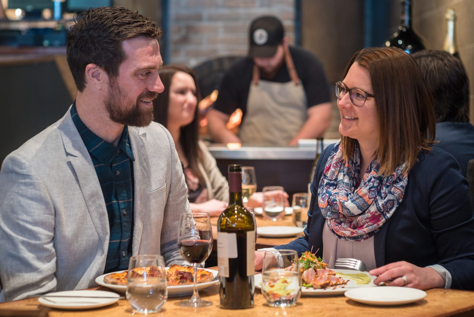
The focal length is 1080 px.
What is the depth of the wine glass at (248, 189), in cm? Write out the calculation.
Edges: (246, 166), (246, 206)
Actual size: about 14.6 cm
Size in the image = 206 - 166 = 40 px
Distance = focal length * actual size / size in the image = 1080 * 14.6 / 40 = 394.2 cm
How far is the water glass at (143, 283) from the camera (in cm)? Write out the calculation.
Edges: (146, 254), (146, 313)
Actual size: about 12.1 cm
Size in the image = 313 - 254 = 59 px
Distance = focal length * actual size / size in the image = 1080 * 12.1 / 59 = 221.5 cm
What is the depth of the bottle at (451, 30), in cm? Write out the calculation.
Edges: (449, 8), (454, 56)
Actual size: about 21.4 cm
Size in the image = sqrt((454 - 449)^2 + (56 - 8)^2) = 48 px
Distance = focal length * actual size / size in the image = 1080 * 21.4 / 48 = 481.5 cm
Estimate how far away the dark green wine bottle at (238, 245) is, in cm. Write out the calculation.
Edges: (236, 164), (235, 309)
Actual size: about 30.3 cm
Size in the image = sqrt((236 - 235)^2 + (309 - 164)^2) = 145 px
Distance = focal length * actual size / size in the image = 1080 * 30.3 / 145 = 225.7 cm
